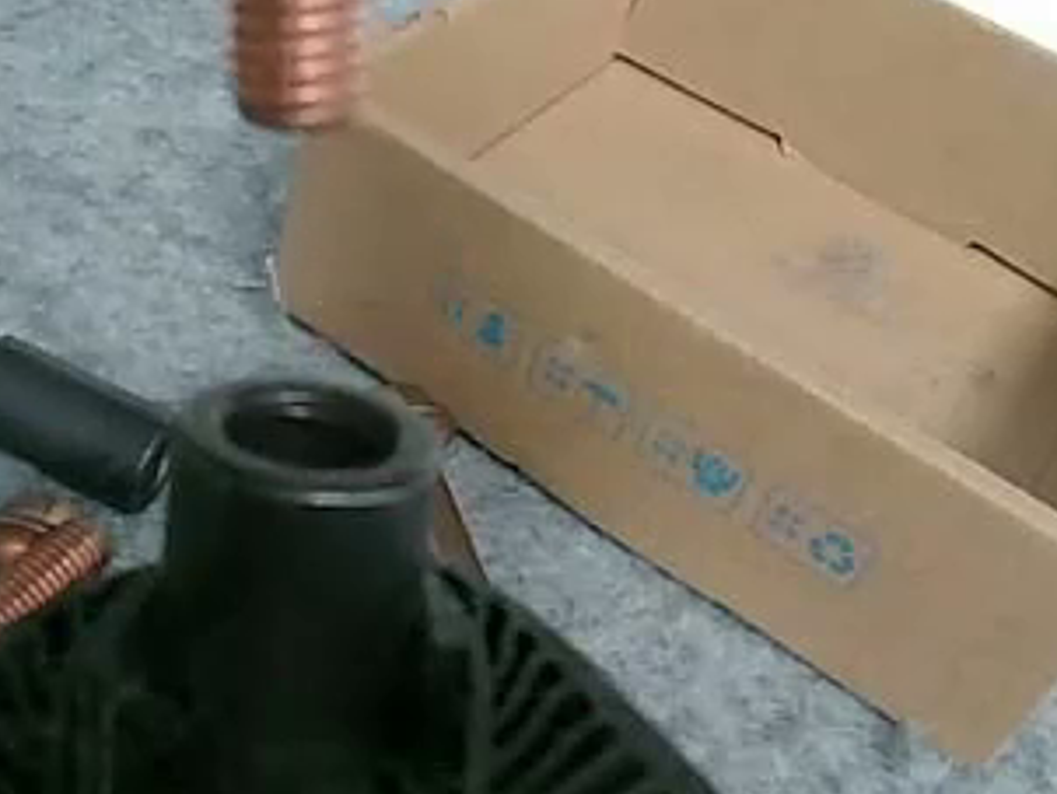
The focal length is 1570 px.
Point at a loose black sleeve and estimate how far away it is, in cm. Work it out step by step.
Position in the image: (61, 417)
Edges: (45, 472), (89, 377)
Size in pixels = sqrt((89 - 45)^2 + (472 - 377)^2) = 105 px
Actual size: about 1.7 cm
Distance = focal length * actual size / size in pixels = 1570 * 1.7 / 105 = 25.4 cm
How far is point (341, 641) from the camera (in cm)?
11.2
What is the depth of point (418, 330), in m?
0.283
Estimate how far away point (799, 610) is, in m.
0.261
